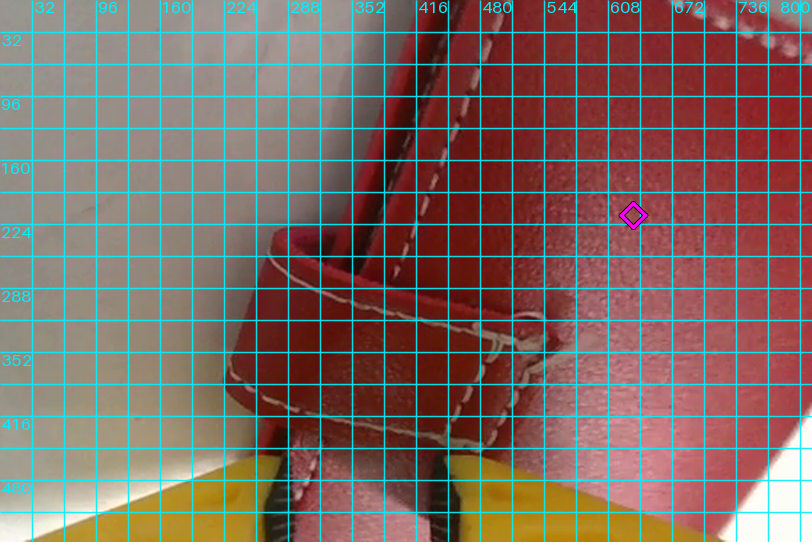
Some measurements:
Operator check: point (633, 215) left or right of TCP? right
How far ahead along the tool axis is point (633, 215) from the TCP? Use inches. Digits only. 0.2
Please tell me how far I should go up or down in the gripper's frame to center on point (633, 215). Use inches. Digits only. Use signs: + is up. 1.5
